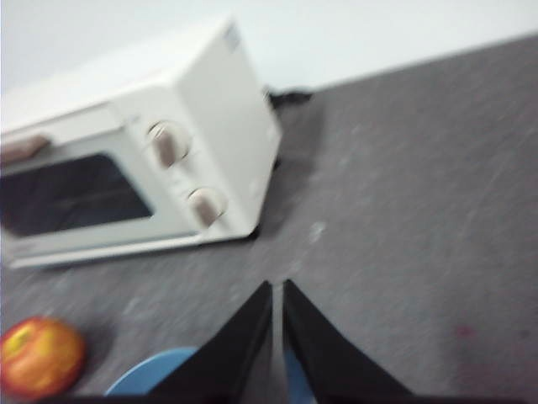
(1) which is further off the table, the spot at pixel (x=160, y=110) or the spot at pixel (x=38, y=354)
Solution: the spot at pixel (x=160, y=110)
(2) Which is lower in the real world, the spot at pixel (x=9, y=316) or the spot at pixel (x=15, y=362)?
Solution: the spot at pixel (x=9, y=316)
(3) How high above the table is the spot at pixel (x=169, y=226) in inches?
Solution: 2.1 inches
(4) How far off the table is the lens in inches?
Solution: 10.7 inches
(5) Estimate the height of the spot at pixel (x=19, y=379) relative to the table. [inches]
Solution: 1.7 inches
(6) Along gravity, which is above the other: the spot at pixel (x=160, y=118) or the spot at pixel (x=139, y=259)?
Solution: the spot at pixel (x=160, y=118)
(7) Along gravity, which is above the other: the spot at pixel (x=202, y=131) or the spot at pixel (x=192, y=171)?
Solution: the spot at pixel (x=202, y=131)
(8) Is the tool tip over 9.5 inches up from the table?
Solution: nope
